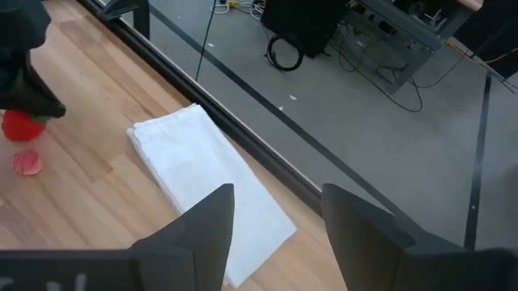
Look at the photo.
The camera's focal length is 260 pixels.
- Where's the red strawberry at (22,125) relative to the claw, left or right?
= left
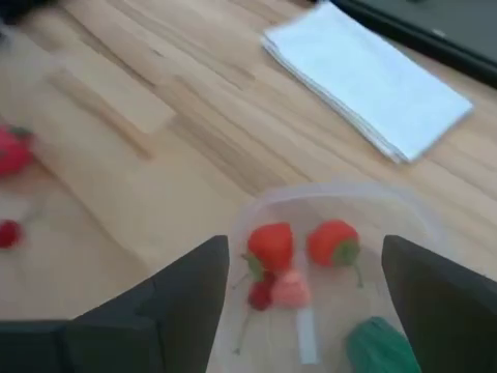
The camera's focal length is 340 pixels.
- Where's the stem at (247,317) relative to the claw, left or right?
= left
